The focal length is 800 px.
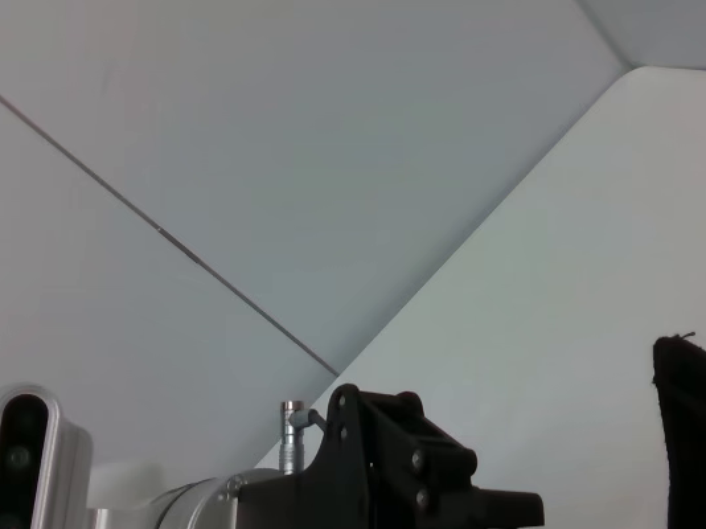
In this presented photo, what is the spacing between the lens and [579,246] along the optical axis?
616 mm

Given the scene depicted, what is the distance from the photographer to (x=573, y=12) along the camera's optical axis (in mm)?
713

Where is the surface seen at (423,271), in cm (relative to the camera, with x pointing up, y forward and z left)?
(-0.7, 75.0, -6.7)

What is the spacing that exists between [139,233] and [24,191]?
90 mm

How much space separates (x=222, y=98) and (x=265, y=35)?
0.061m

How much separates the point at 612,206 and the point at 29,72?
1.476 ft

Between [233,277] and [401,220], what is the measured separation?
0.159 m

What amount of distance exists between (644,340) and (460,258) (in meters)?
0.256

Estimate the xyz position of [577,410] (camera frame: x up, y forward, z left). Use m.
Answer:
(-0.093, 0.505, -0.142)

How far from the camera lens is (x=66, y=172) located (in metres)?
0.630

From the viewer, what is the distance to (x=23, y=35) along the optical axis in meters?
0.592

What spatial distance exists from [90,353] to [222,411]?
127mm

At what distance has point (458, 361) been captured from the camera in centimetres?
63.4

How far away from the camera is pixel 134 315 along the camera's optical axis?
2.227 ft

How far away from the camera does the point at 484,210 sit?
2.457ft

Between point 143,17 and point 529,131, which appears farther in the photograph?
point 529,131

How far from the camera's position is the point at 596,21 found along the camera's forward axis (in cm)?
71.1

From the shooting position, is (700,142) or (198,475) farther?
(198,475)

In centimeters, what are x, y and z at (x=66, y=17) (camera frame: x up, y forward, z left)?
(18.0, 59.6, 20.8)

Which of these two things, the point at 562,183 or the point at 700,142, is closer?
the point at 700,142

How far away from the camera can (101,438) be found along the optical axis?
700 mm
